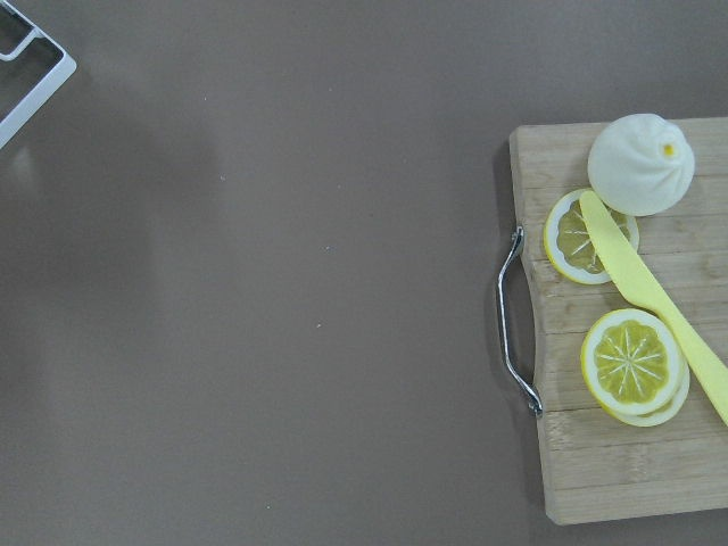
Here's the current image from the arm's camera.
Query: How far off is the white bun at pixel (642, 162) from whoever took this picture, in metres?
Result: 0.291 m, roughly.
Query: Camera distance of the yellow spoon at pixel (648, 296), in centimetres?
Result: Roughly 31.0 cm.
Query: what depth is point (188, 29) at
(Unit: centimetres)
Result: Roughly 34.0 cm from the viewpoint.
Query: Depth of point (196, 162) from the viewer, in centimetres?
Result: Close to 33.1 cm.
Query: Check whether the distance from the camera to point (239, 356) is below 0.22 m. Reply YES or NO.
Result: NO
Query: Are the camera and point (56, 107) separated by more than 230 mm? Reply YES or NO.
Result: YES
